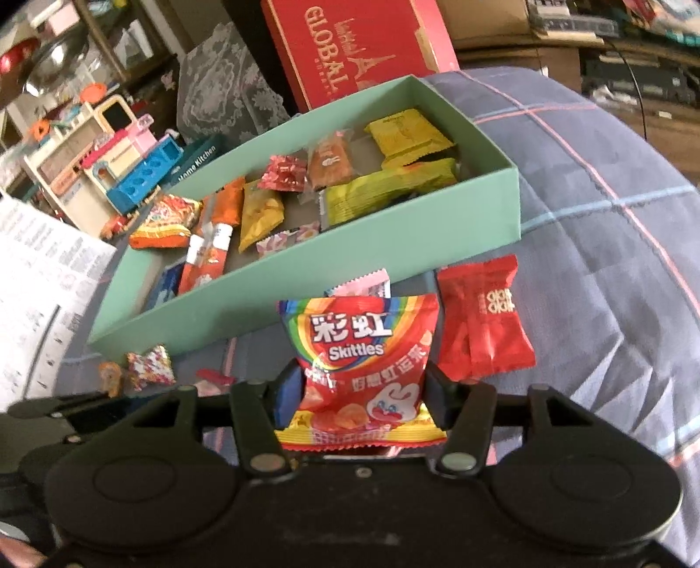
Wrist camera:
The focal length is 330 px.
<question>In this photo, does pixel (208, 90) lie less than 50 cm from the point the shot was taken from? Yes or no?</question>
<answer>No.</answer>
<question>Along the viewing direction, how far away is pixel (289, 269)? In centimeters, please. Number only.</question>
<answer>18.8</answer>
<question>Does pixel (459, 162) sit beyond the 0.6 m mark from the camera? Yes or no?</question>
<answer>No.</answer>
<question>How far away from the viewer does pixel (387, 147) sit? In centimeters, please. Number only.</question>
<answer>27.5</answer>
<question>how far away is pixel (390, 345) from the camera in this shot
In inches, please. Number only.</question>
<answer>4.6</answer>
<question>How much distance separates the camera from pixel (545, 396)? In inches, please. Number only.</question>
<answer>3.0</answer>
